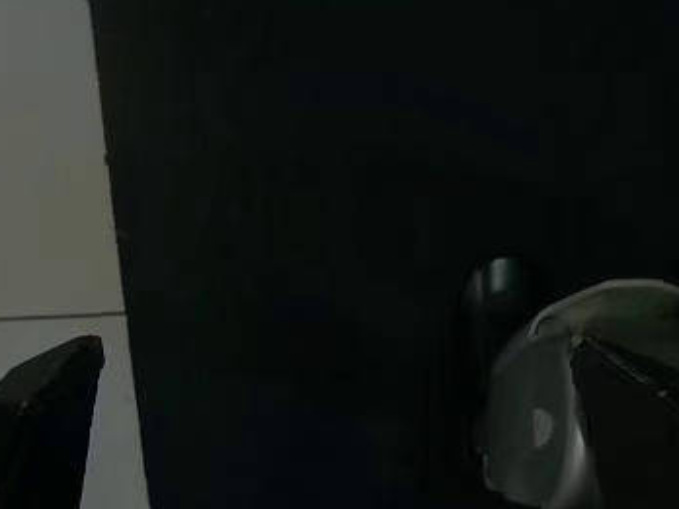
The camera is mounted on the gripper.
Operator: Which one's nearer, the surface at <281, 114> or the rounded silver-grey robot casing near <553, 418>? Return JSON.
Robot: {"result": "rounded silver-grey robot casing near <553, 418>"}
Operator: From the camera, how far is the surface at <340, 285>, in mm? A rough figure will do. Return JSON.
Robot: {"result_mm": 626}
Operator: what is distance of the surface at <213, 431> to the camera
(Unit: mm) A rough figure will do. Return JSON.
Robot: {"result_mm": 640}
